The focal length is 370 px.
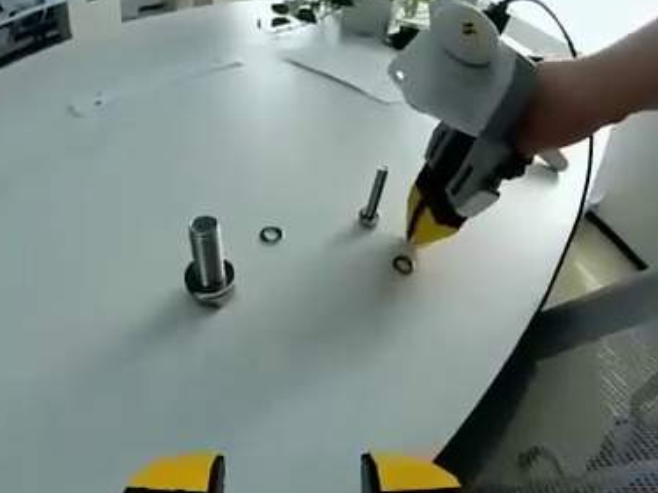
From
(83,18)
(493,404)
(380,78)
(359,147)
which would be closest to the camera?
(493,404)

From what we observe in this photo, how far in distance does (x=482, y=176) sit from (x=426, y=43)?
9.8cm

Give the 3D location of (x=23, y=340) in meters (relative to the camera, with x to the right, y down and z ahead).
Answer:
(-0.226, 0.064, 0.202)

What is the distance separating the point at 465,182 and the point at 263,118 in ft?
0.954

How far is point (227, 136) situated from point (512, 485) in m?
0.437

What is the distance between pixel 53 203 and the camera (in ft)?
0.991

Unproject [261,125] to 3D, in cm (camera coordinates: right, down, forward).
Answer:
(-8.0, -15.0, 43.8)

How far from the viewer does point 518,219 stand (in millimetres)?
400

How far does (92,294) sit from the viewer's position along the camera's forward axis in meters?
0.241

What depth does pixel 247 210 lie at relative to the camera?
0.327 metres

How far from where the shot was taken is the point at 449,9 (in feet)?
0.529

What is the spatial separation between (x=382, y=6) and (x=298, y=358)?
0.907 m

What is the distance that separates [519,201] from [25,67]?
1047mm

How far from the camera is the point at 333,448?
201mm

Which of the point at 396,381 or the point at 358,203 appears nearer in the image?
the point at 396,381

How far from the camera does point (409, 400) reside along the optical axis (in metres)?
0.230

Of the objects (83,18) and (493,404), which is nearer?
(493,404)

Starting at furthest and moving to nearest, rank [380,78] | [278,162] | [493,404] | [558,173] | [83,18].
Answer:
[83,18] → [380,78] → [558,173] → [278,162] → [493,404]

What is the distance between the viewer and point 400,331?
26.7 cm

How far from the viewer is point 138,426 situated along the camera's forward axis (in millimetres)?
185

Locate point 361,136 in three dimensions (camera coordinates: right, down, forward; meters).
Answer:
(0.042, -0.138, 0.454)

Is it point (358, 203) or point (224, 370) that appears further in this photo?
point (358, 203)

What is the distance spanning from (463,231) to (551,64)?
198 mm
